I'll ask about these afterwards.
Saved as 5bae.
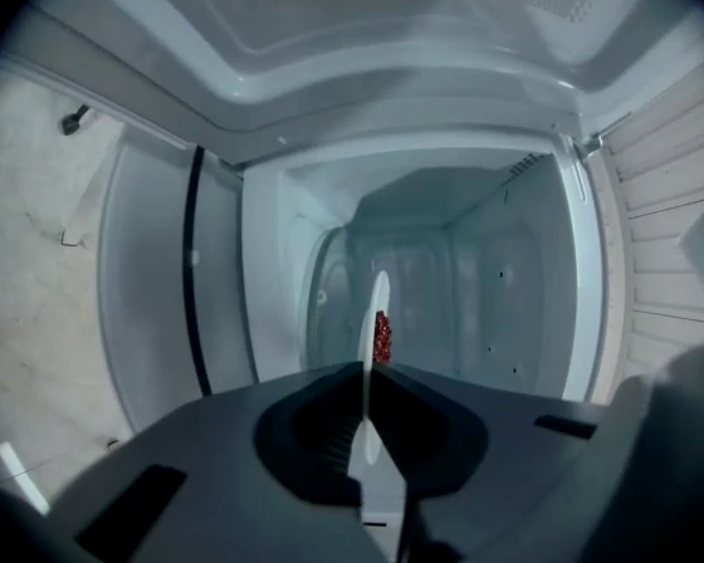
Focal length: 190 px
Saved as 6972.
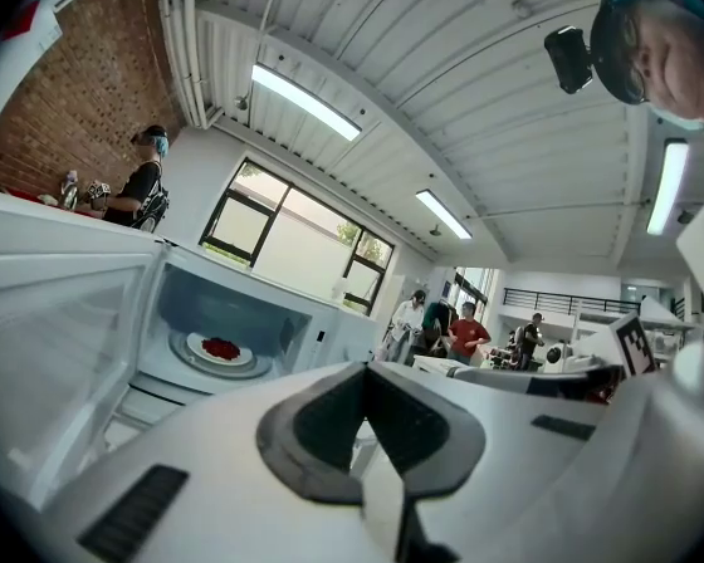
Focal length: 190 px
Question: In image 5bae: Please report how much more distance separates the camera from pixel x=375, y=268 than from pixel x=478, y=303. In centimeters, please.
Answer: 11.6 cm

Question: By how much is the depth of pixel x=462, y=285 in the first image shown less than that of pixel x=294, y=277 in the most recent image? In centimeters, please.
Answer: 287.7 cm

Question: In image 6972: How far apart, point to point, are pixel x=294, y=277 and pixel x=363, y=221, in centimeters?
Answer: 165.8 cm

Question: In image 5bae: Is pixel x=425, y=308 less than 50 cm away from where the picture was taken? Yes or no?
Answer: yes

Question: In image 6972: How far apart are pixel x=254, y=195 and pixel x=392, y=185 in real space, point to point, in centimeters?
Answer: 218.9 cm

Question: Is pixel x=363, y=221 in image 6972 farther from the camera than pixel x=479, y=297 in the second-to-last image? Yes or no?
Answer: yes

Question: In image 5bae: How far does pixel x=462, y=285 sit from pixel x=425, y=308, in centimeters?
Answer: 8.4 cm

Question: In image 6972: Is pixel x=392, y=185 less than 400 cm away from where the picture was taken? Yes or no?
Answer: yes

